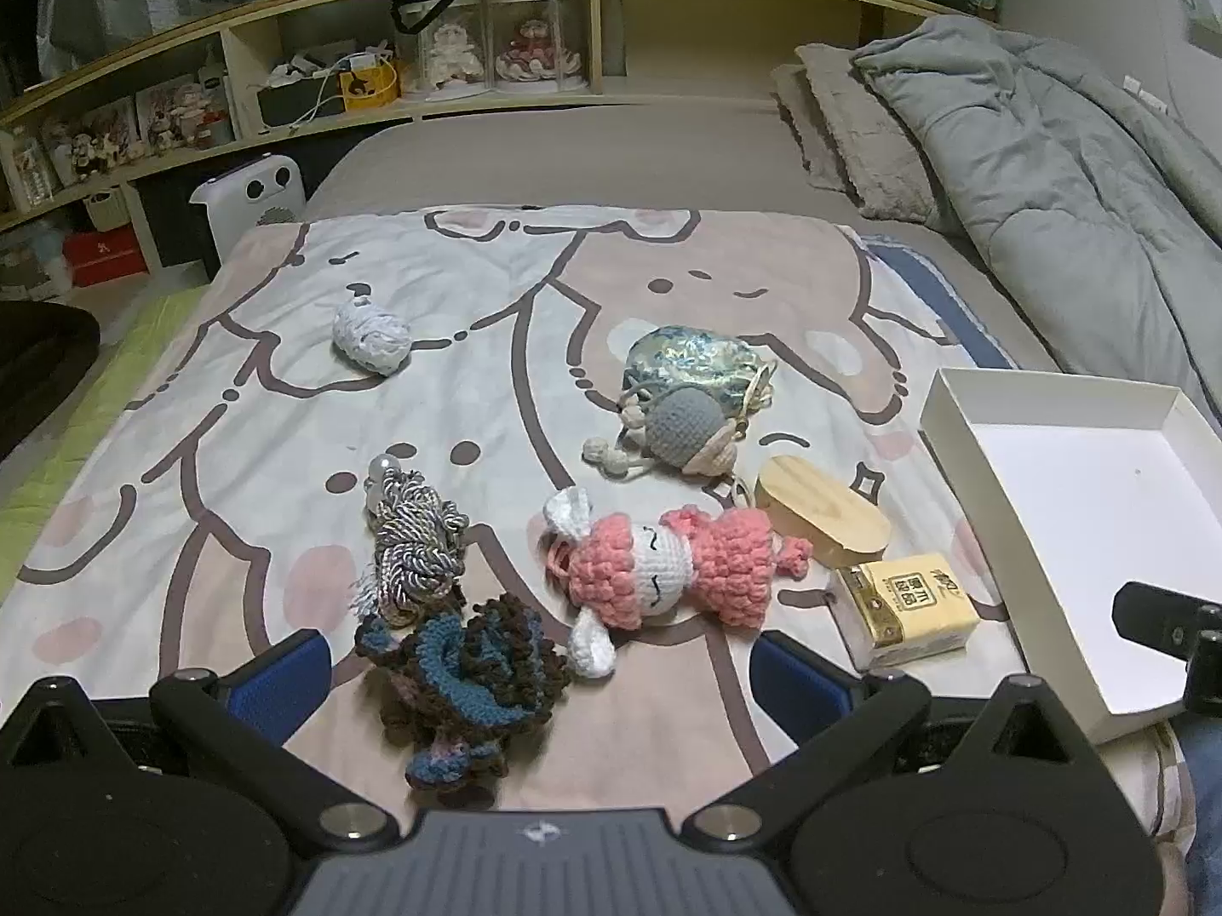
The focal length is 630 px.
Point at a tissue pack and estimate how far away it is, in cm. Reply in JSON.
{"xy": [904, 612], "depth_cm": 27.8}
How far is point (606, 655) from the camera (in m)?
0.287
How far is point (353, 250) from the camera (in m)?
0.616
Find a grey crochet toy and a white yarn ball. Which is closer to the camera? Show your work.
Grey crochet toy: at (683, 429), depth ≈ 36.8 cm
White yarn ball: at (372, 335), depth ≈ 45.1 cm
Compare the depths: 36.8 < 45.1
Answer: grey crochet toy
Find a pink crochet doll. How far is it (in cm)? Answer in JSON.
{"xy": [653, 565], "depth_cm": 28.9}
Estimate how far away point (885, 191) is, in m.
0.721
